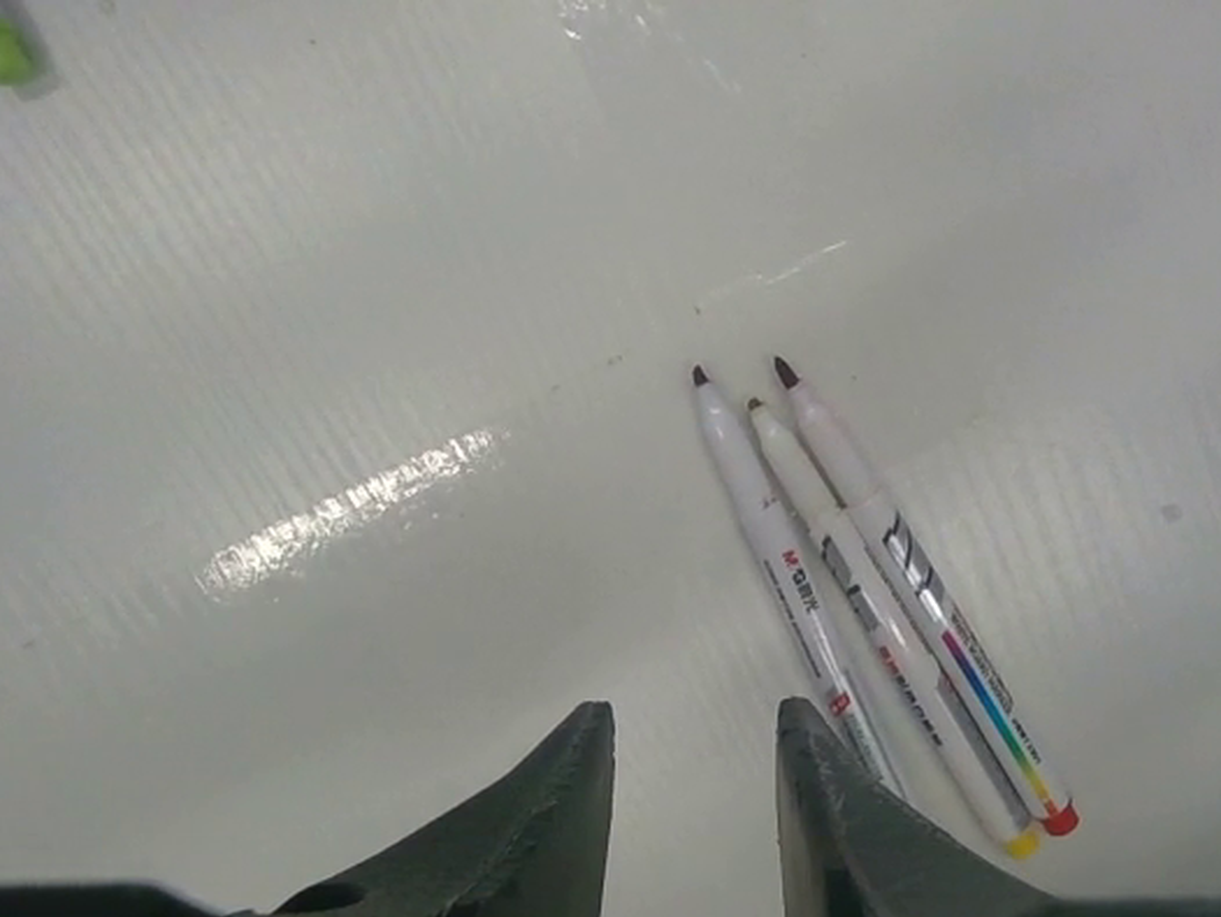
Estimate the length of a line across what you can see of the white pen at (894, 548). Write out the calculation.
Actual size: about 13.4 cm
Opposite edges: (777, 357), (1069, 832)
Size in pixels = sqrt((1069 - 777)^2 + (832 - 357)^2) = 558 px
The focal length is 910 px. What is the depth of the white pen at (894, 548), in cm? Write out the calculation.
Distance from the camera = focal length * actual size / size in pixels = 910 * 13.4 / 558 = 21.9 cm
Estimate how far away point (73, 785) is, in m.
0.202
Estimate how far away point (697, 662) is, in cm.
21.0
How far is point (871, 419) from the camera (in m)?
0.202
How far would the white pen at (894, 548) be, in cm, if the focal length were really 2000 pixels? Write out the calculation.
Distance from the camera = focal length * actual size / size in pixels = 2000 * 13.4 / 558 = 48.0 cm
